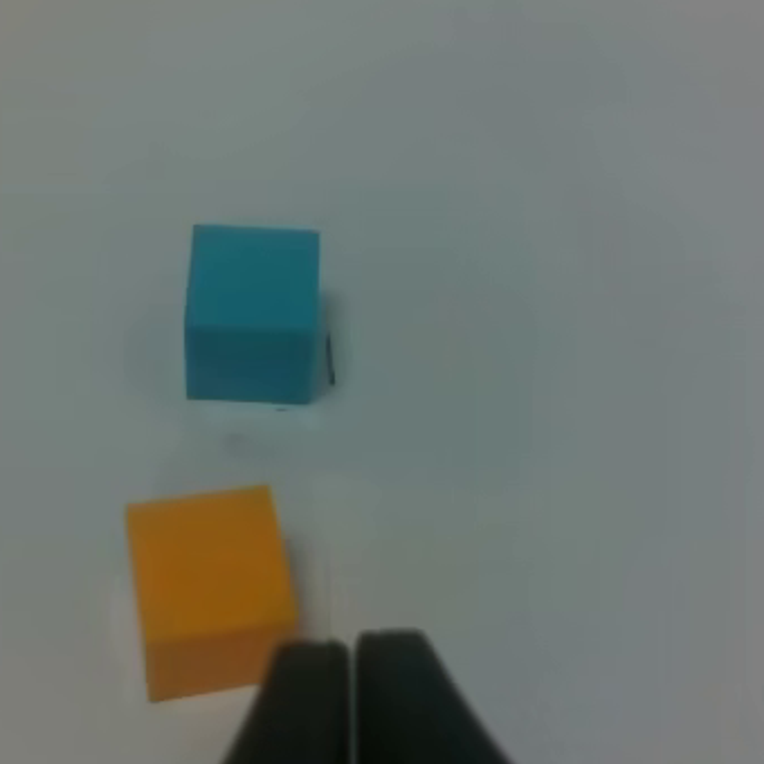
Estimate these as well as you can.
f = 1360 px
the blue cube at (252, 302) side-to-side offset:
Left by 6 mm
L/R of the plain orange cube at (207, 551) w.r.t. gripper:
Left
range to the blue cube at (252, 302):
416 mm
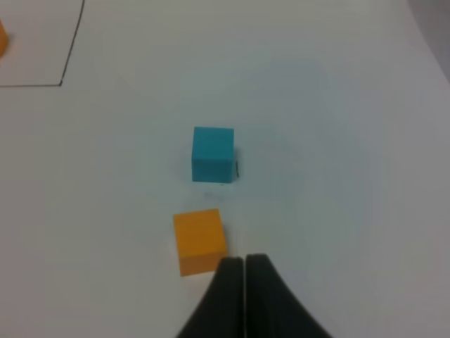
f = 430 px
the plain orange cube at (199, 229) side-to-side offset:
Left by 19 mm
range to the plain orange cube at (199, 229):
367 mm
